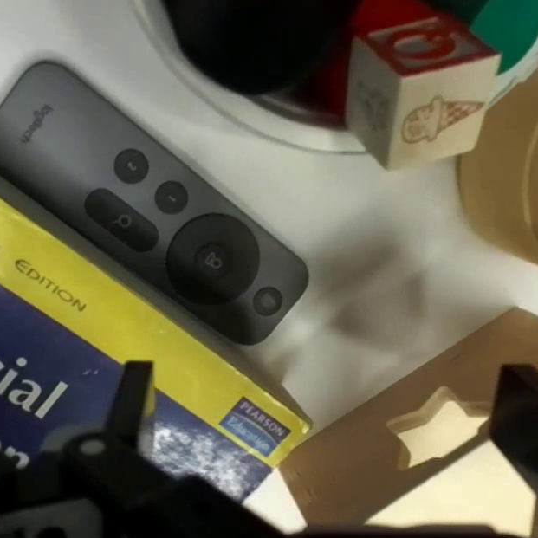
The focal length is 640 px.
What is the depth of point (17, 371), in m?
0.225
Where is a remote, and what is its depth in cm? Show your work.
Pixel: (147, 207)
Opposite edges: (5, 99), (288, 312)
Size in pixels = √((288 − 5)² + (312 − 99)²) = 354 px
True size ≈ 14.0 cm
Distance from the camera = focal length × true size / size in pixels = 640 × 14.0 / 354 = 25.3 cm
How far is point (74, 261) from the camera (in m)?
0.215
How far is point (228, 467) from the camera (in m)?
0.249
